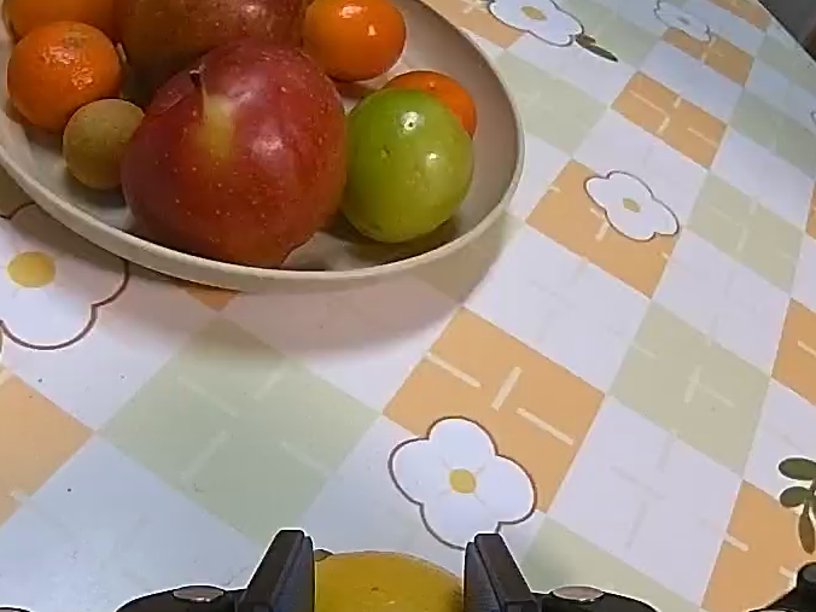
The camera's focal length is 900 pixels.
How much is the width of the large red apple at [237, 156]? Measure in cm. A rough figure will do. 6 cm
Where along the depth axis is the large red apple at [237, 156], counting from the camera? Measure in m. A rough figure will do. 0.22 m
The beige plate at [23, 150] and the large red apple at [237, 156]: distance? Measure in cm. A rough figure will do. 8 cm
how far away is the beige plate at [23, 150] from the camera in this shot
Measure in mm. 255 mm
